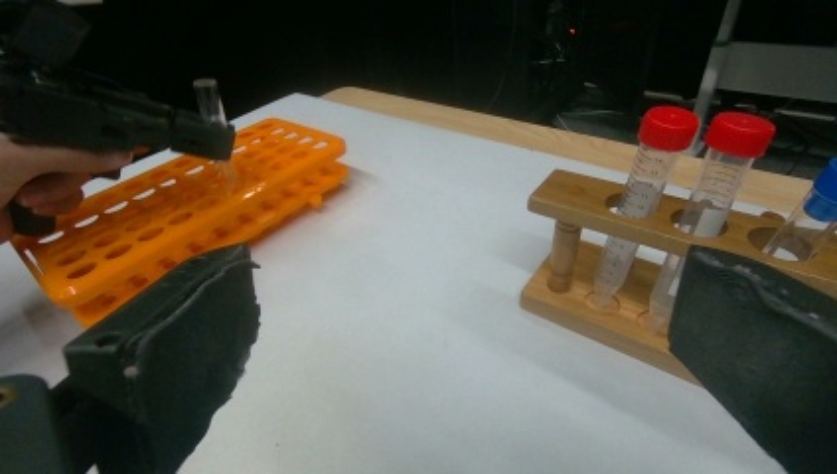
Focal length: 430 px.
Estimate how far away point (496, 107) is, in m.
1.61
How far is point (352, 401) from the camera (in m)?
0.23
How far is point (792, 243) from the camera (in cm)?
17.0
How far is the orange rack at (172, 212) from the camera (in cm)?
31.5
